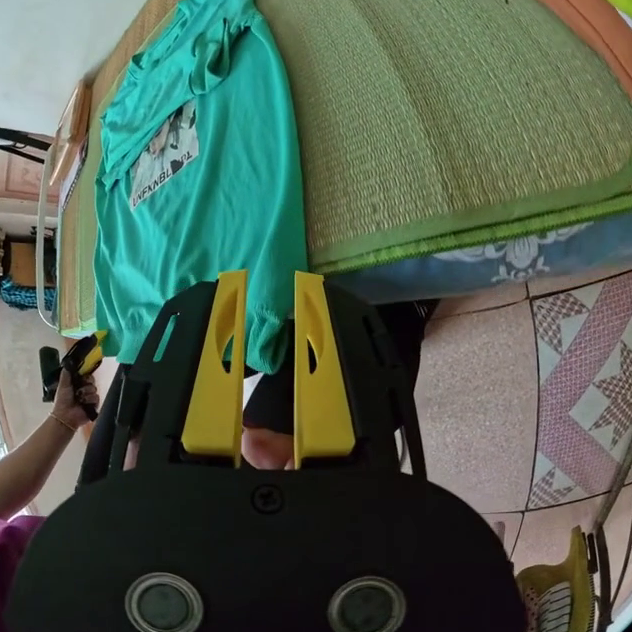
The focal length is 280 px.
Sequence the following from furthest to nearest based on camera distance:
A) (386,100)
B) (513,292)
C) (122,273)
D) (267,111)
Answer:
(513,292) → (122,273) → (267,111) → (386,100)

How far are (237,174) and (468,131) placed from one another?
0.288 meters

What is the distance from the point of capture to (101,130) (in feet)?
2.063

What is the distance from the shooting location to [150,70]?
18.07 inches

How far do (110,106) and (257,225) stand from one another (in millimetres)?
841

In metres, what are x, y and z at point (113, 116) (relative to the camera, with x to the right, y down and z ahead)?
(-0.607, -0.606, 0.564)

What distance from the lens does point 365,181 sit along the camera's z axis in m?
0.260

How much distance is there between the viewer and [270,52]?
27.3 centimetres

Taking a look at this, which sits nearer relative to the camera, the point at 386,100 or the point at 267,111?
the point at 386,100

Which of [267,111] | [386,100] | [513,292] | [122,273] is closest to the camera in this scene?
[386,100]

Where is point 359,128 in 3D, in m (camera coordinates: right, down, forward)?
(0.053, -0.195, 0.256)

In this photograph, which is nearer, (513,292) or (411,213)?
(411,213)

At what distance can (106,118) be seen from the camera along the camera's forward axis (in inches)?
23.09

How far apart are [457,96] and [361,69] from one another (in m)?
0.116

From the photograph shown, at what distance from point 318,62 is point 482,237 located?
0.291m

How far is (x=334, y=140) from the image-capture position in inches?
10.72

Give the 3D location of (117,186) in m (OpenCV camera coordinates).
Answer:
(-0.509, -0.329, 0.552)

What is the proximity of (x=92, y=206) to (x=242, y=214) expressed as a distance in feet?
2.604

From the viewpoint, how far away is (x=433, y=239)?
0.237 metres

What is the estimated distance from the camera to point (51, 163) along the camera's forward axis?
2.956ft

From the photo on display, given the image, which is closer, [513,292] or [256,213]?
[256,213]

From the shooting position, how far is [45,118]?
79.7 centimetres

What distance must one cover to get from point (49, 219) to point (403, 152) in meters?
3.193
